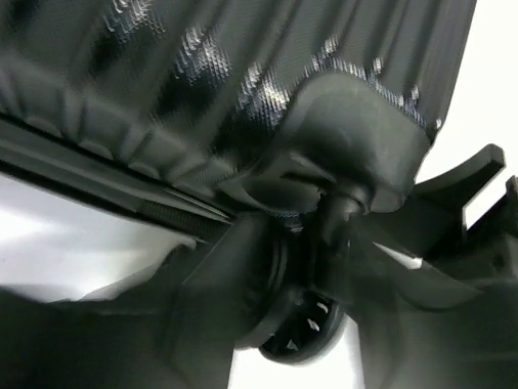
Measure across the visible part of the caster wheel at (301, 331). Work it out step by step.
Physical size ~ 1.8 cm
Endpoints: (288, 319), (324, 352)
Apparent size = sqrt((324 - 288)**2 + (352 - 319)**2) = 49 px
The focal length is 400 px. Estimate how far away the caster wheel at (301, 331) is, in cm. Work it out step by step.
Distance from the camera = focal length * physical size / apparent size = 400 * 1.8 / 49 = 14.7 cm
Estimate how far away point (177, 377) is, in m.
0.076
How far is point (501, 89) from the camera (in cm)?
53.4
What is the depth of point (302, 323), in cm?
15.0
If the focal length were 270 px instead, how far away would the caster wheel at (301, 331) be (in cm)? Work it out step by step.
Distance from the camera = focal length * physical size / apparent size = 270 * 1.8 / 49 = 9.9 cm
